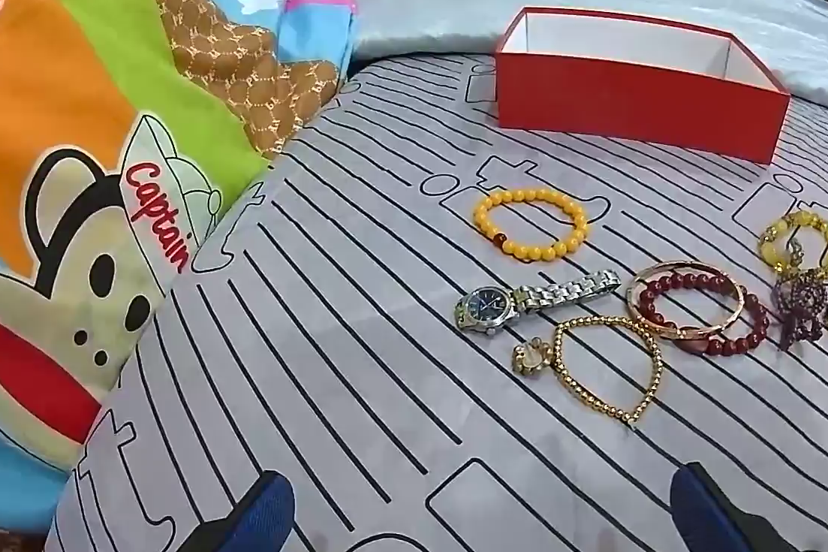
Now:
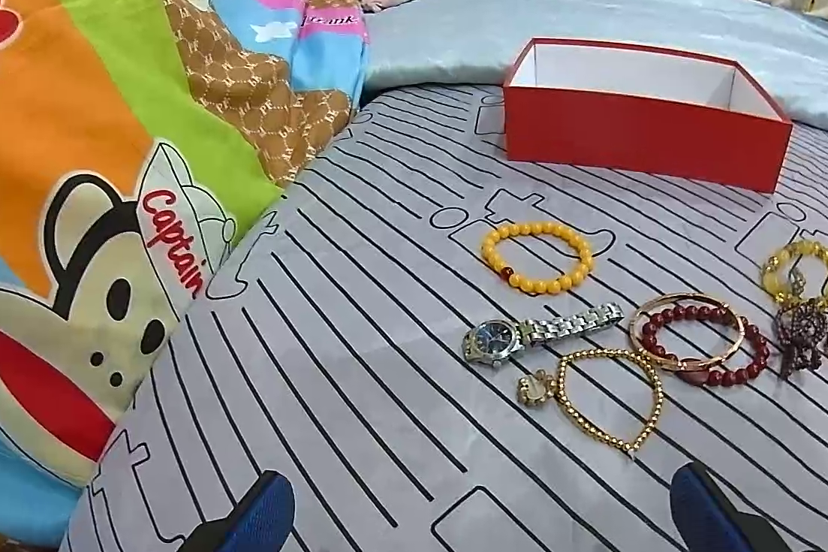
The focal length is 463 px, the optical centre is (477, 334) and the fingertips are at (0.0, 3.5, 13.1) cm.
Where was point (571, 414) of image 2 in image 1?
[568, 383]
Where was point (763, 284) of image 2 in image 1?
[762, 254]
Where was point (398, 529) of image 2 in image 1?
[392, 505]
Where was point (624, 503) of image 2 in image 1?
[624, 475]
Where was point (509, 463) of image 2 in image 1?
[505, 433]
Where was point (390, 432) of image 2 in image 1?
[381, 404]
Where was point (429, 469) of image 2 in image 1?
[421, 440]
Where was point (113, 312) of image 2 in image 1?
[97, 289]
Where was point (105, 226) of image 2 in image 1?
[87, 201]
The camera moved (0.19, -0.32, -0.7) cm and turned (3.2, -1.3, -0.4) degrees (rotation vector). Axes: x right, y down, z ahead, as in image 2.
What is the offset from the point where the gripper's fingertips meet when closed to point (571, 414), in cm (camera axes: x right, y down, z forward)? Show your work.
Same point in image 1: (568, 383)
Lens distortion: small
Corrected for the turn = (568, 383) rotated by (-3.2, 1.3, 0.4) degrees = (579, 410)
Parallax in x = 579 − 571 = 8 px, too small to triangulate
Depth by eye ≈ 20.2 cm
Right of the camera = (x − centre x) × depth / focal length = (571 − 477) × 20.2 / 463 = 4.1 cm
Down from the camera = (y − centre y) × depth / focal length = (414 − 334) × 20.2 / 463 = 3.5 cm
From the fingertips = (right, down, depth) − fingertips = (4.1, 3.5, 20.2) − (0.0, 3.5, 13.1) = (4.1, 0.0, 7.1) cm
Between the fingers? no
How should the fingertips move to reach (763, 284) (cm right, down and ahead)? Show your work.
Same point in image 1: (762, 254)
Lens distortion: significant, but it mostly cancels in the depth
Corrected for the turn = (762, 254) rotated by (-3.2, 1.3, 0.4) degrees = (775, 281)
Parallax in x = 775 − 763 = 12 px
Pixels from centre = 775 − 477 = 298 px
Depth = (focal length × move right − pixels from centre × move ahead) / parallax = (463 × 0.19 − 298 × (-0.7)) / 12 = (87.97 − (-208.6)) / 12 = 296.57 / 12 = 24.7 cm
Right of the camera ≈ 17.7 cm
Down from the camera ≈ -3.1 cm
From the fingertips = (right, down, depth) − fingertips = (17.7, -3.1, 24.7) − (0.0, 3.5, 13.1) = (17.7, -6.6, 11.6) cm
Between the fingers? no
